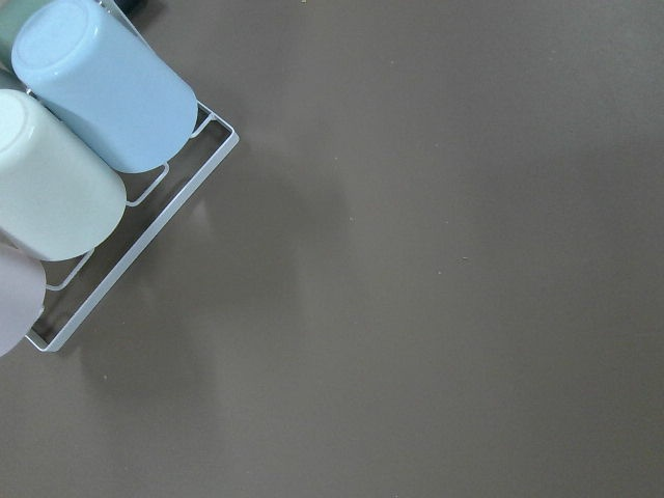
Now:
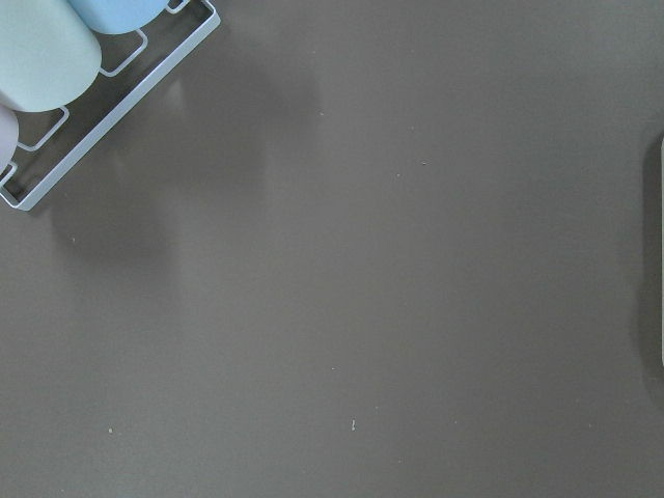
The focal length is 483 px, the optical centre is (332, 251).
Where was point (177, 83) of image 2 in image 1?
[201, 203]
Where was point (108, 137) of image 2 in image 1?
[135, 266]
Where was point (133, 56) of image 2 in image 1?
[155, 183]
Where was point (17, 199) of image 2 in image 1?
[45, 341]
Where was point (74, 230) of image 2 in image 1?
[105, 368]
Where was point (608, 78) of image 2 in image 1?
[644, 148]
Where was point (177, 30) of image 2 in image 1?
[197, 153]
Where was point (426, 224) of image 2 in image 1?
[477, 323]
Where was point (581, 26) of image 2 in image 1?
[605, 100]
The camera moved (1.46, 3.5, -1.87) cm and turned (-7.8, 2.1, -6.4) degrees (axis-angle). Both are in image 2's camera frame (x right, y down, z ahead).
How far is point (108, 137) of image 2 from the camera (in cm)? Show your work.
Match in image 1: (135, 266)
Lens distortion: small
With the camera's turn undone = (135, 266) rotated by (7.8, -2.1, 6.4) degrees = (116, 176)
Shift in y = 176 - 137 = 39 px
Pixels from centre = 176 - 251 = -75 px
Depth = (focal length · move down - pixels from centre · move ahead) / shift = (483 · 3.5 - (-75) · (-1.87)) / 39 = (1690.5 - 140.25) / 39 = 1550.25 / 39 = 39.8 cm
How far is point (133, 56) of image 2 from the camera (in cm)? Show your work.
Match in image 1: (155, 183)
Lens distortion: small
With the camera's turn undone = (155, 183) rotated by (7.8, -2.1, 6.4) degrees = (141, 91)
Shift in y = 91 - 56 = 35 px
Pixels from centre = 91 - 251 = -160 px
Depth = (focal length · move down - pixels from centre · move ahead) / shift = (483 · 3.5 - (-160) · (-1.87)) / 35 = (1690.5 - 299.2) / 35 = 1391.3 / 35 = 39.8 cm
